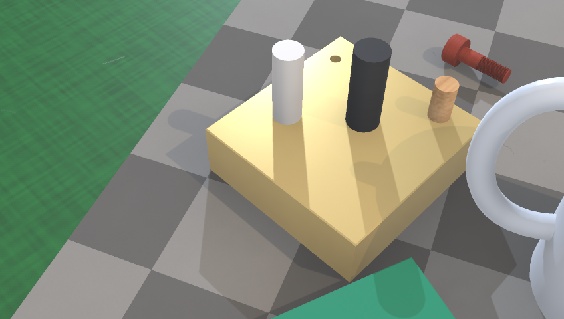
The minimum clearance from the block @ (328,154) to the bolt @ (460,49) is 4.3 cm.
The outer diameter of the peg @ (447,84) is 1.0 cm.
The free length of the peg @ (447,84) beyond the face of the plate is 1.8 cm.
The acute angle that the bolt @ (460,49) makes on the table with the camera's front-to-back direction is 48°.
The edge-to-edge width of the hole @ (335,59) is 0.5 cm.
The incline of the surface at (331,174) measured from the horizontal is 0°.
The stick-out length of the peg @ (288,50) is 3.5 cm.
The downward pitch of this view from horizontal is 50°.
